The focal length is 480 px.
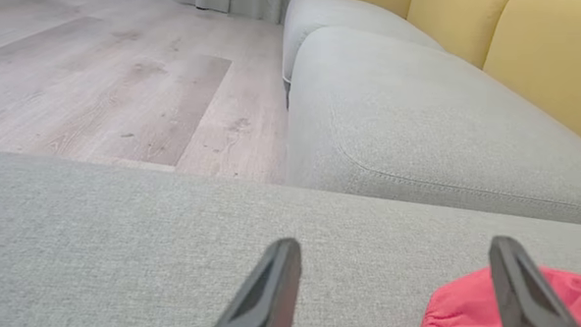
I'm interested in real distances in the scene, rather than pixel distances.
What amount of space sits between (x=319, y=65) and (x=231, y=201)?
0.751 metres

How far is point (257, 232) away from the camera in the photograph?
313 mm

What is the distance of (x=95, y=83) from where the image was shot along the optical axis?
1.695 meters

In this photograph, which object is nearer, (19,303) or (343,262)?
(19,303)

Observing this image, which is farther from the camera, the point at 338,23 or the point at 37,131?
the point at 338,23

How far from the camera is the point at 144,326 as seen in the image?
0.737 ft

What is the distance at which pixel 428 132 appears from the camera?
654mm

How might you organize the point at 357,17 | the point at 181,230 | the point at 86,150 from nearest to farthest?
the point at 181,230, the point at 86,150, the point at 357,17

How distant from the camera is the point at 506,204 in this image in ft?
1.872

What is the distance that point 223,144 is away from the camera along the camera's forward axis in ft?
4.623

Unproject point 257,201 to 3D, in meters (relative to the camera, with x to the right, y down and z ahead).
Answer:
(-0.023, 0.029, 0.365)

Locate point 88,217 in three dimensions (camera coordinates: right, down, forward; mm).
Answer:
(-117, 33, 311)

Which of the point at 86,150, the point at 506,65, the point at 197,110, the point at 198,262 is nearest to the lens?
the point at 198,262

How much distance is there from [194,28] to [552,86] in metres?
2.116

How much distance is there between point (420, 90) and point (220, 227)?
62.2 cm

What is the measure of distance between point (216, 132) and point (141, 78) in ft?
1.655

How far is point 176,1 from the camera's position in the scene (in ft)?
11.603

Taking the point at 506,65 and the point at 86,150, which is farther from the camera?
the point at 506,65

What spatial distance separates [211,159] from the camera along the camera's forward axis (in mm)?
1306

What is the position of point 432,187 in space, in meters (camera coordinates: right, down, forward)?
(0.172, 0.028, 0.567)

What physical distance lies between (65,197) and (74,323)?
5.00 inches

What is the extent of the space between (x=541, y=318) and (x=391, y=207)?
1.054 ft

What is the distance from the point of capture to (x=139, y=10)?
2.997 metres
